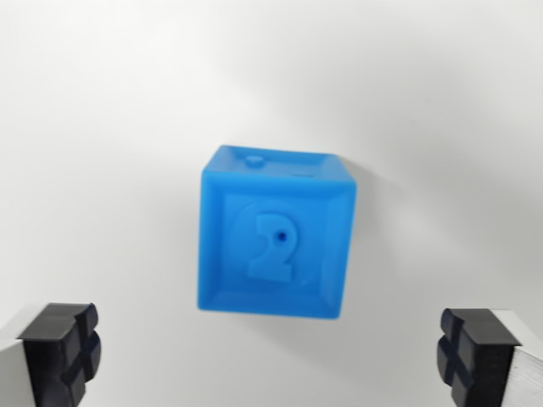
A grasp on the blue cube requires a jaw opening of about 5 centimetres.
